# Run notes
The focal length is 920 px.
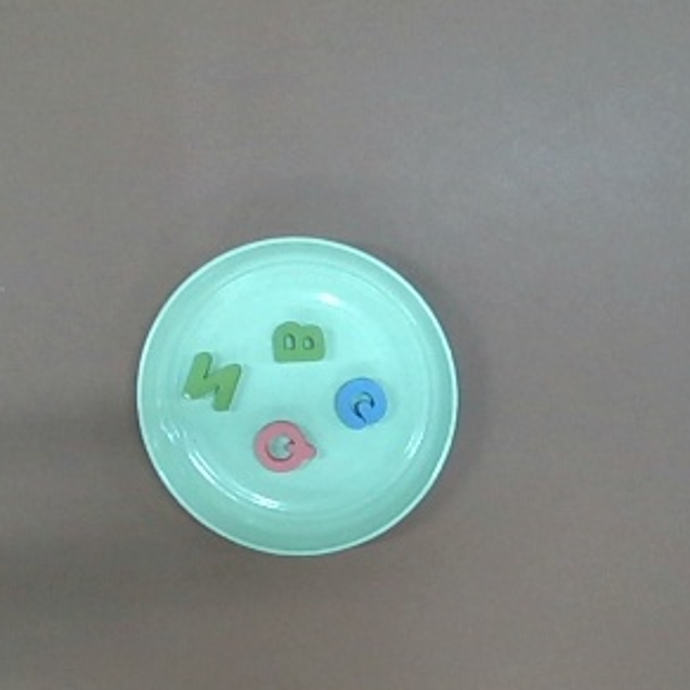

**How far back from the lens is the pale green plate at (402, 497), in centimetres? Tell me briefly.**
Estimated at 57.8 cm.

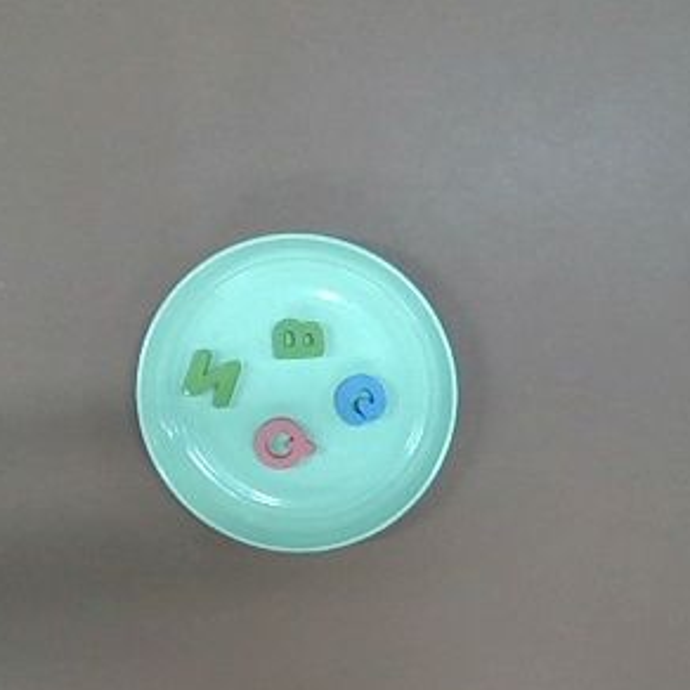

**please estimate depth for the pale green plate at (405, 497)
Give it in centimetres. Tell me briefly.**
I'd estimate 57.5 cm.

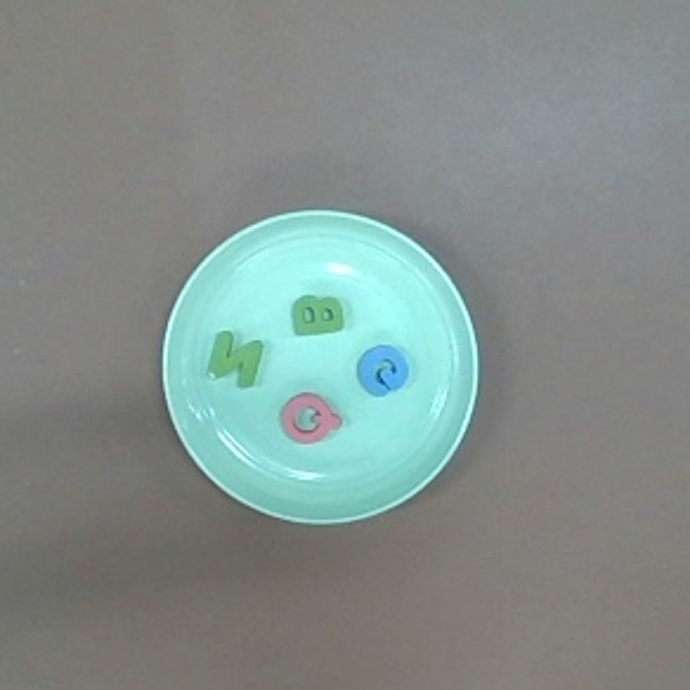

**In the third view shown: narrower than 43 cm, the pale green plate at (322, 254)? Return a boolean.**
true

